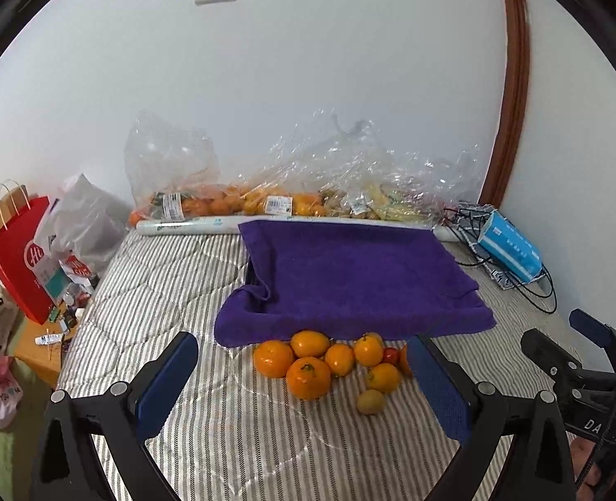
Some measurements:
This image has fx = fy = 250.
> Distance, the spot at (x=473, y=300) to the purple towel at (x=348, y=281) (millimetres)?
196 mm
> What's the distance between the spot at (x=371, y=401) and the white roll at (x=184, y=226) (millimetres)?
405 mm
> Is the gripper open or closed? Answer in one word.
Open
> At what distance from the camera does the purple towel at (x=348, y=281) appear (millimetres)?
367 mm
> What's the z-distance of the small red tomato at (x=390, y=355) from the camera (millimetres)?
250 mm
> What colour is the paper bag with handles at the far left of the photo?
Red
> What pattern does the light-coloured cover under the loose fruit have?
Thin dark stripes
